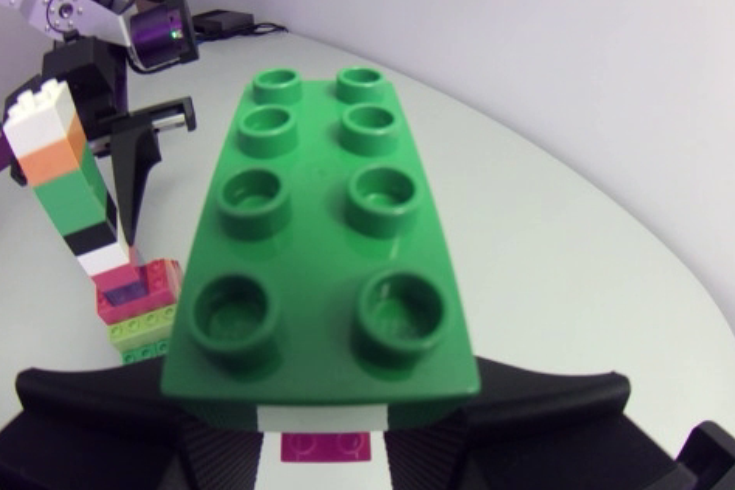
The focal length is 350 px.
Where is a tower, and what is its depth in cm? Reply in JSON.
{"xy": [72, 174], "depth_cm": 14.2}
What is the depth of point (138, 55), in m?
0.234
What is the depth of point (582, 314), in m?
0.302
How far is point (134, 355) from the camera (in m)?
0.236
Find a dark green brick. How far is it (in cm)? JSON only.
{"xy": [329, 245], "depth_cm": 6.2}
